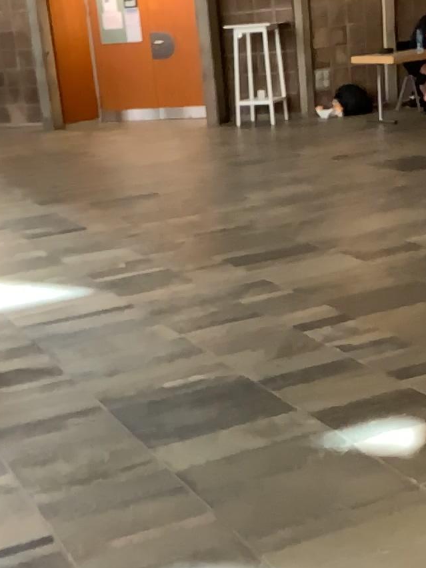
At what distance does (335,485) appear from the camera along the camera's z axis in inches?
129

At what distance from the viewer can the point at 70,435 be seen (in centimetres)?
386

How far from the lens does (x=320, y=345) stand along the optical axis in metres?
4.54

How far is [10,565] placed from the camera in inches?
117

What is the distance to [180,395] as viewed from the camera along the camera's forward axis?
414 cm

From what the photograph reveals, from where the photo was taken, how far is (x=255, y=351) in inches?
179
